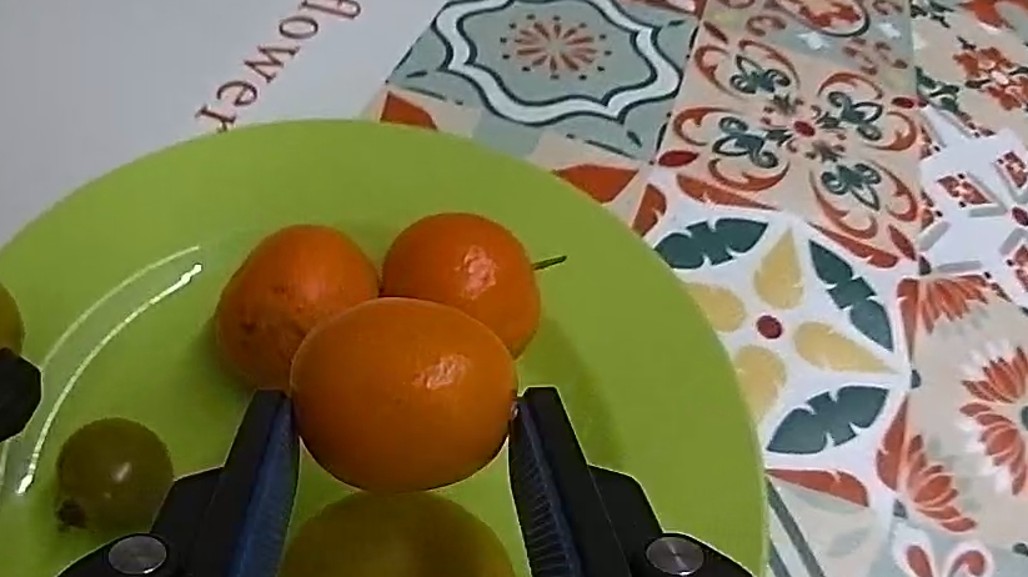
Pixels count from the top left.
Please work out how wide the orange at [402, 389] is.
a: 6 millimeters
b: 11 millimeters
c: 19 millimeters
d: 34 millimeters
d
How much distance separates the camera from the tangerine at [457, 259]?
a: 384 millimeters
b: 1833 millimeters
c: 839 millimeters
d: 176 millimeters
d
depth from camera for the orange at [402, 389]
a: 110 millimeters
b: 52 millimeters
a
